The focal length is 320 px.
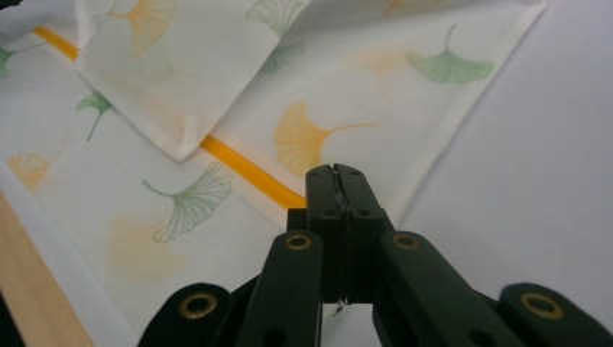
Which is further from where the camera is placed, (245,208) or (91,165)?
(91,165)

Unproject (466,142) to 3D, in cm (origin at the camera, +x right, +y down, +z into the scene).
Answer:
(9.1, -1.7, 17.7)

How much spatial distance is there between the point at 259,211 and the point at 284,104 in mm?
80

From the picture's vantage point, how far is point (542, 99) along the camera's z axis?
18.8 centimetres

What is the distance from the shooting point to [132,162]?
0.658ft

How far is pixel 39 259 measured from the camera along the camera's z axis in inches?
7.74

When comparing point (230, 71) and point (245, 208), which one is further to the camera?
point (230, 71)

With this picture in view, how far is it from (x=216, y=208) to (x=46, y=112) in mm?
180

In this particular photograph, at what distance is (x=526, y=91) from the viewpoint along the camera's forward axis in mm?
193

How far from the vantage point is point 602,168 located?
159 mm

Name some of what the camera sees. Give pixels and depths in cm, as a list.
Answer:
- zipper (246, 174): 18.3 cm

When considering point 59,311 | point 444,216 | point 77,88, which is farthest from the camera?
point 77,88

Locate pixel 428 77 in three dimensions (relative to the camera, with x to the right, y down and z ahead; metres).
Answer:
(0.082, -0.064, 0.210)

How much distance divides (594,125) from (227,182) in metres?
0.209

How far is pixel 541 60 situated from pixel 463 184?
0.392ft

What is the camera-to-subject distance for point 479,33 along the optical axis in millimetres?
231

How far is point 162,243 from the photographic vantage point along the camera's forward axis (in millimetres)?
165

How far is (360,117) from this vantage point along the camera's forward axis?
0.196 metres
